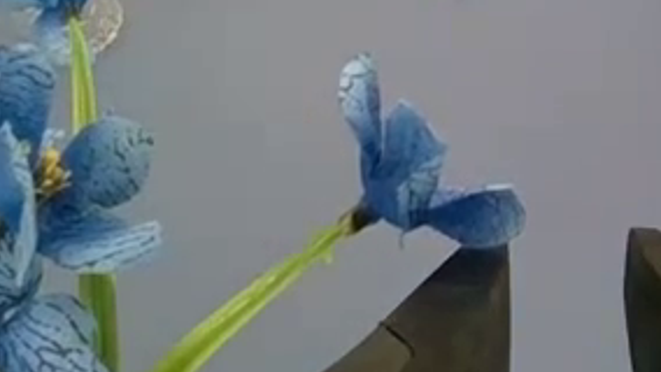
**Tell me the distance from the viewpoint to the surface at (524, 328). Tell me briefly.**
The depth at the surface at (524, 328) is 0.378 m.

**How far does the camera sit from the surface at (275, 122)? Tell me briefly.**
The surface at (275, 122) sits 0.450 m from the camera.

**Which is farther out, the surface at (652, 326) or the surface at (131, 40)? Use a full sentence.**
Checking the surface at (652, 326) against the surface at (131, 40), the farther from the camera turns out to be the surface at (131, 40).

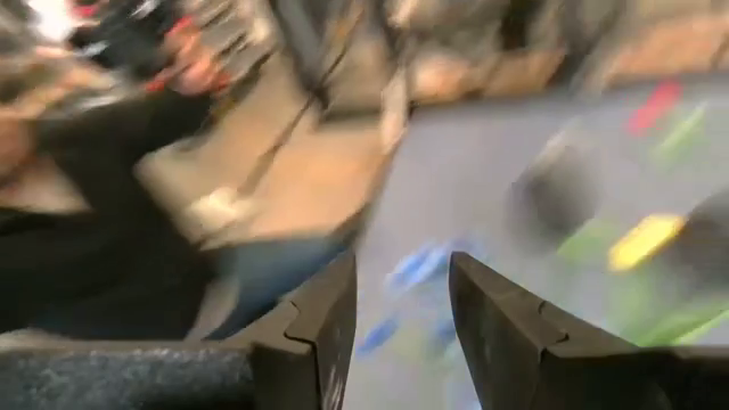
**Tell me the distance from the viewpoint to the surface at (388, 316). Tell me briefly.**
The depth at the surface at (388, 316) is 0.550 m.

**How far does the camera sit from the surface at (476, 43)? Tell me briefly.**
The surface at (476, 43) sits 1.134 m from the camera.

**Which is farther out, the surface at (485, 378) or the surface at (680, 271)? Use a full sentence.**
Checking the surface at (485, 378) against the surface at (680, 271), the farther from the camera turns out to be the surface at (680, 271).

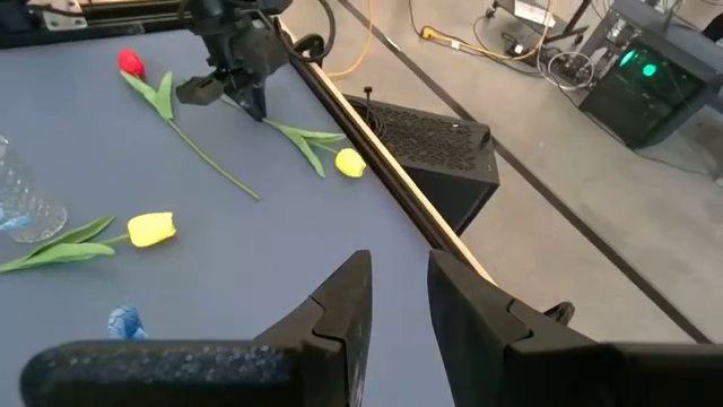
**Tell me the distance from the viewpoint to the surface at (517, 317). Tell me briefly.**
The depth at the surface at (517, 317) is 0.066 m.

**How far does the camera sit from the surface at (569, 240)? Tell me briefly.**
The surface at (569, 240) sits 1.755 m from the camera.

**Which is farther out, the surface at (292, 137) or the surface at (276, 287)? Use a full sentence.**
Checking the surface at (292, 137) against the surface at (276, 287), the farther from the camera turns out to be the surface at (292, 137).

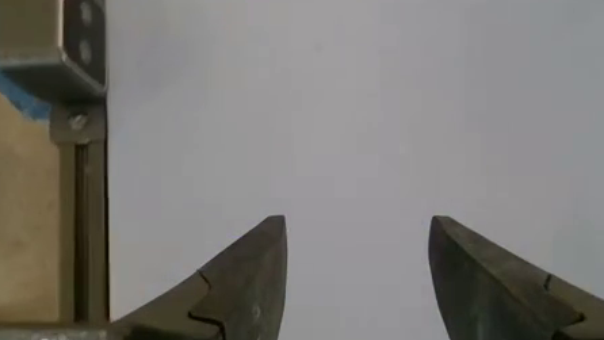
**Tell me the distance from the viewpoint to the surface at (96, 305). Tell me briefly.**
The depth at the surface at (96, 305) is 0.208 m.

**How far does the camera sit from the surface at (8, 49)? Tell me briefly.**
The surface at (8, 49) sits 0.166 m from the camera.

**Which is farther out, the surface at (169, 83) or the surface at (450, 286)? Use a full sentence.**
Checking the surface at (169, 83) against the surface at (450, 286), the farther from the camera turns out to be the surface at (169, 83).

